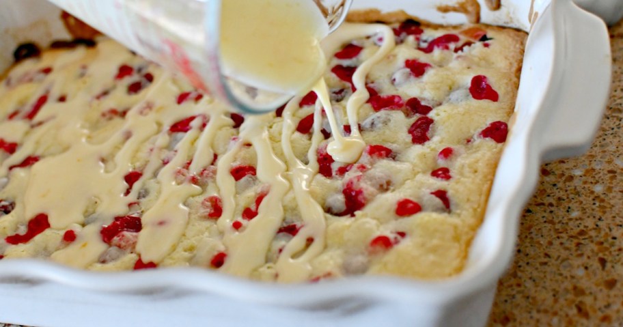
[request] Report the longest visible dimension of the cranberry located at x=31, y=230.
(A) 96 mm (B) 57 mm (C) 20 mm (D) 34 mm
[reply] C
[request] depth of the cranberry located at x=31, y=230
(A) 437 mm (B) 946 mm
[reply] A
